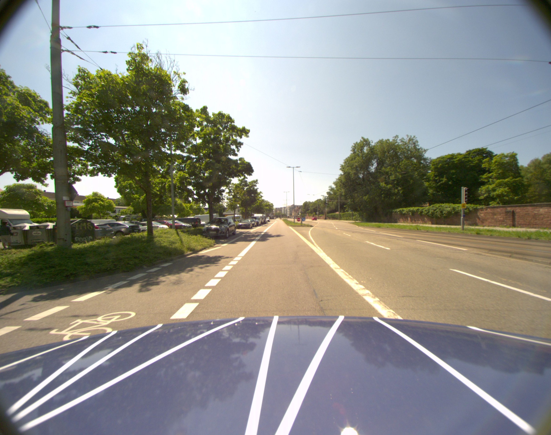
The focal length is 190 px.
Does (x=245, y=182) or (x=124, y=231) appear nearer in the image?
(x=124, y=231)

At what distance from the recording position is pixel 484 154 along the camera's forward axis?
6433 centimetres

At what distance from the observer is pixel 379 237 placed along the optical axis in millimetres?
13815

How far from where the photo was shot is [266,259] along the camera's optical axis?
7.66 meters

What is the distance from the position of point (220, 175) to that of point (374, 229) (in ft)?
56.5

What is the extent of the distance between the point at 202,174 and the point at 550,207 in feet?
96.7

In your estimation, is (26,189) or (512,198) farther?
(512,198)

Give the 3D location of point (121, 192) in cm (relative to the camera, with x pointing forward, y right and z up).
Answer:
(4040, -3239, 567)

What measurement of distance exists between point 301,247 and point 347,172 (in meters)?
37.4

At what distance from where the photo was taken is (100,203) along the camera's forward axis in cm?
3318

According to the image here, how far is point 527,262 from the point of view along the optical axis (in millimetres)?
6096

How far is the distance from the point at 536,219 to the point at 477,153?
238ft

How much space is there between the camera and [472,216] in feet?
67.0

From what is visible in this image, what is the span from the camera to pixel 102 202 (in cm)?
3348

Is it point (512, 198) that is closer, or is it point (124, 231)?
point (124, 231)

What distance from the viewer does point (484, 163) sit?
55.0 meters

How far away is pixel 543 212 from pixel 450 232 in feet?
23.3

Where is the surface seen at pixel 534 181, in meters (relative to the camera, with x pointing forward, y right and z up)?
(46.48, 61.95, 9.18)

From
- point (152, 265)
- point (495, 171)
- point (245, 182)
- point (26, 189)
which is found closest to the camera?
point (152, 265)

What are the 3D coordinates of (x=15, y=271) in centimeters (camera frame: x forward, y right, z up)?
(505, -682, -137)

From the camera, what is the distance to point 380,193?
3618cm

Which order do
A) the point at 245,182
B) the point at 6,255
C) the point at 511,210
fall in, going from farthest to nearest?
the point at 245,182
the point at 511,210
the point at 6,255

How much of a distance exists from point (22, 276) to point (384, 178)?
158 feet
